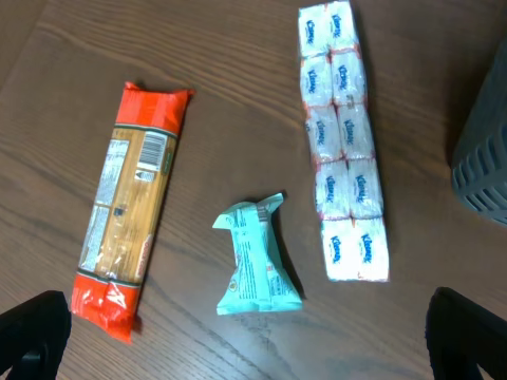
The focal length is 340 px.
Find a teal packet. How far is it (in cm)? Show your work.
Location: (260, 291)
Edge pixels: (252, 202), (259, 311)
Apparent span = sqrt((259 - 252)^2 + (311 - 202)^2) = 109 px
True span: about 11.1 cm
Distance = focal length * true span / apparent span = 340 * 11.1 / 109 = 34.6 cm
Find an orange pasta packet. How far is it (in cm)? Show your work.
Location: (141, 153)
Edge pixels: (98, 325), (157, 92)
Apparent span = sqrt((157 - 98)^2 + (325 - 92)^2) = 240 px
True span: about 27.8 cm
Distance = focal length * true span / apparent span = 340 * 27.8 / 240 = 39.4 cm
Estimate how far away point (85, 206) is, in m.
0.451
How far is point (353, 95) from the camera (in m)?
0.317
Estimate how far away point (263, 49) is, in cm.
42.4
